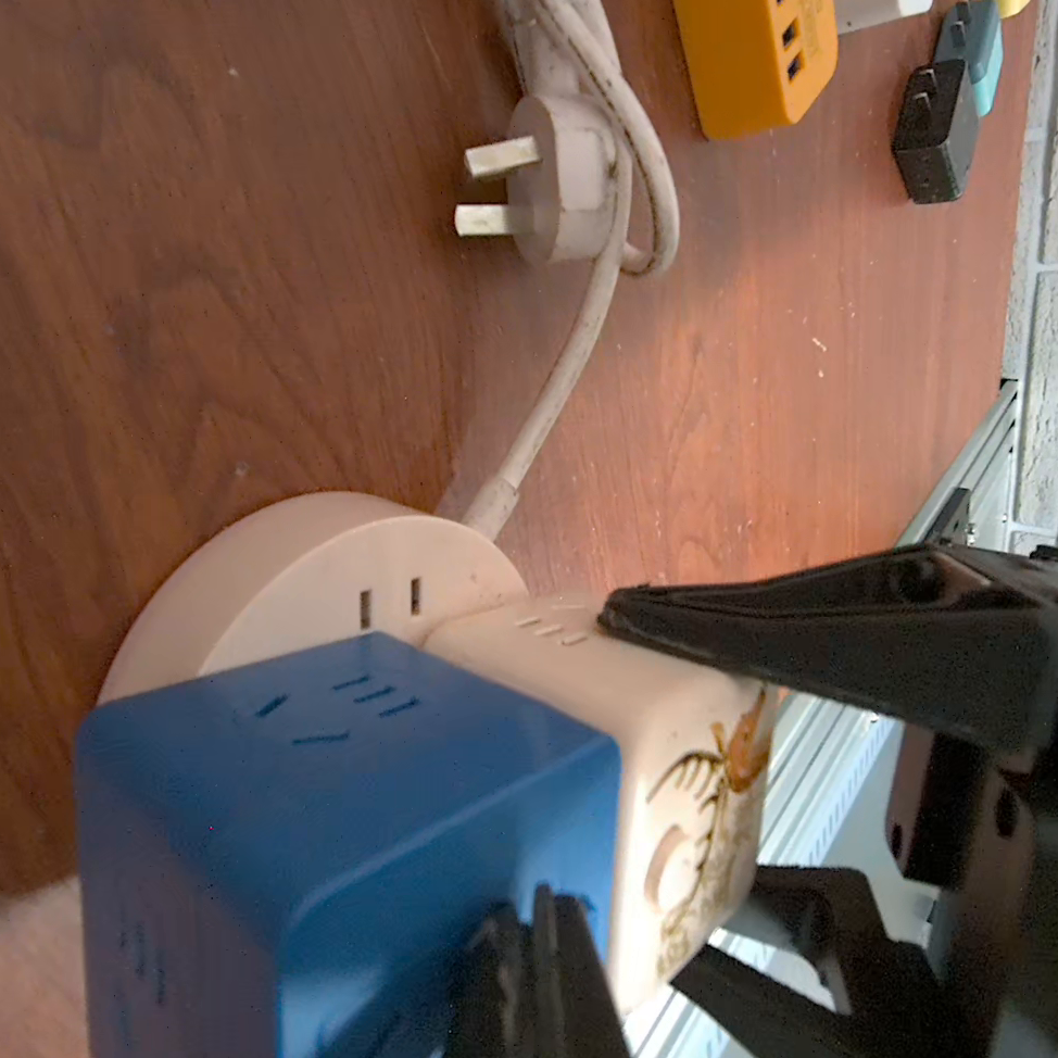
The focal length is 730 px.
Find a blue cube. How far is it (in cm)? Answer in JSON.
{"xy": [323, 801], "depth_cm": 8.9}
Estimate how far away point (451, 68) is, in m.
0.170
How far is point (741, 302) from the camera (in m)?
0.295
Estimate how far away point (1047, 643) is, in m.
0.122
